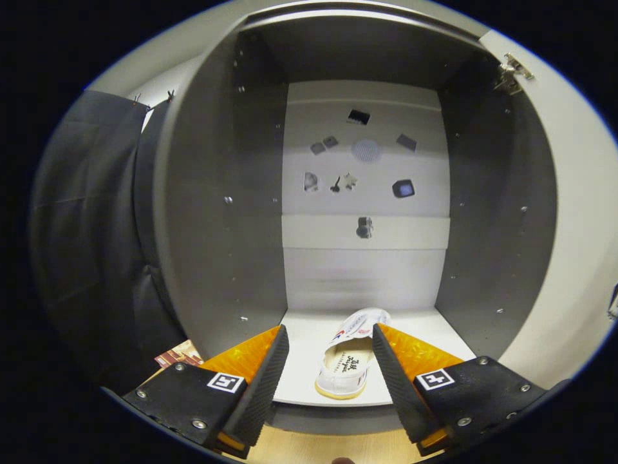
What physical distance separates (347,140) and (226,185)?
283 mm

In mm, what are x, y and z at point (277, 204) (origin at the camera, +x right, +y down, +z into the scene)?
(-60, -60, 396)

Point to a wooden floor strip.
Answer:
(332, 447)

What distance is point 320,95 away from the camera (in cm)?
38.2

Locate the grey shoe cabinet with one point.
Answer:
(215, 213)

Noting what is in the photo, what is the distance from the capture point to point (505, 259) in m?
0.184

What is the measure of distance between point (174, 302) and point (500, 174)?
1.344 feet

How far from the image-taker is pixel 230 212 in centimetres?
23.1

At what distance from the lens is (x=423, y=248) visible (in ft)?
1.260

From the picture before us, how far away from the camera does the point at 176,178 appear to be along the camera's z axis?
0.142 metres

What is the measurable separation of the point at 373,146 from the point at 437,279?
0.352 metres

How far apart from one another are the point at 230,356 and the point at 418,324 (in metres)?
0.387

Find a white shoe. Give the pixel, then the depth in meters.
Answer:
(346, 361), 0.210 meters

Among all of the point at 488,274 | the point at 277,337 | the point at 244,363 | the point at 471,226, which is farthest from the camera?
the point at 471,226

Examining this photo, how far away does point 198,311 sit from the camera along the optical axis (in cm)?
16.5

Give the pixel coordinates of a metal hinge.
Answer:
(512,72)

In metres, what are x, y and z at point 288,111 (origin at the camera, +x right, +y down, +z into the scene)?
(-0.054, -0.306, 0.395)

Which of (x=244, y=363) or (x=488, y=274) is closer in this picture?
(x=244, y=363)

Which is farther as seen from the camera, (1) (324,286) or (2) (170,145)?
(1) (324,286)

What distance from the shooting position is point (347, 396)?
173 mm

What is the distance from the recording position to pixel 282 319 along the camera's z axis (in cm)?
39.3
